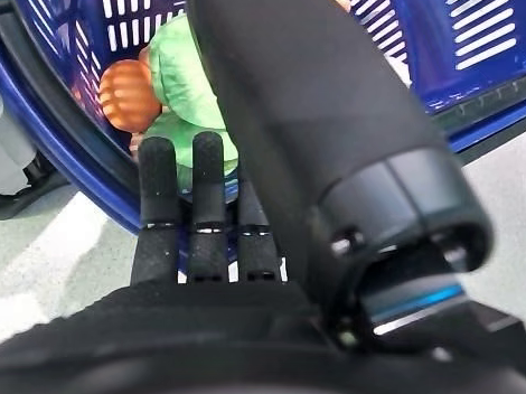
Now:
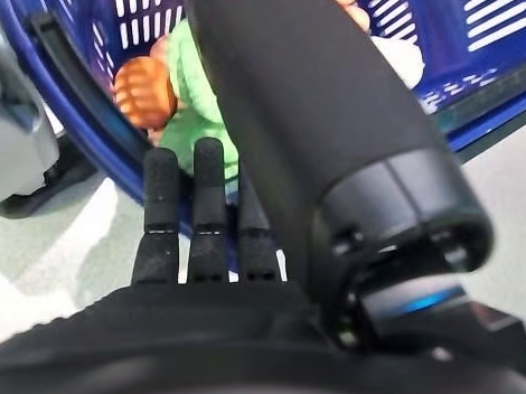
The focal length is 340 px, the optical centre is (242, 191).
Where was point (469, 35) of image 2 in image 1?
[458, 53]
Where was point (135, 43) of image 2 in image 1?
[124, 46]
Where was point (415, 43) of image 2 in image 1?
[404, 61]
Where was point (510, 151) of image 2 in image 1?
[504, 171]
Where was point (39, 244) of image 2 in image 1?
[21, 247]
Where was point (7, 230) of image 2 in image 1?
out of view
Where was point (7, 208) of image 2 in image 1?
out of view
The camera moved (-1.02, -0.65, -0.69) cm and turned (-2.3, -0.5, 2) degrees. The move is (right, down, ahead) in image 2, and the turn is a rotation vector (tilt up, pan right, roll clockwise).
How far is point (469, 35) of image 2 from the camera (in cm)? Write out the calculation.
Same point in image 1: (458, 53)
Lens distortion: small
Without the rotation = (458, 53) rotated by (2.3, 0.5, -2) degrees = (461, 28)
Disparity in x = 461 - 469 = -8 px, too small to triangulate
Depth by eye ≈ 38.0 cm
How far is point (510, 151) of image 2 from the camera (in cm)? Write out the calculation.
Same point in image 1: (504, 171)
Lens distortion: small
Without the rotation = (504, 171) rotated by (2.3, 0.5, -2) degrees = (509, 148)
Disparity in y = 148 - 151 = -3 px, too small to triangulate
Depth by eye ≈ 68.0 cm
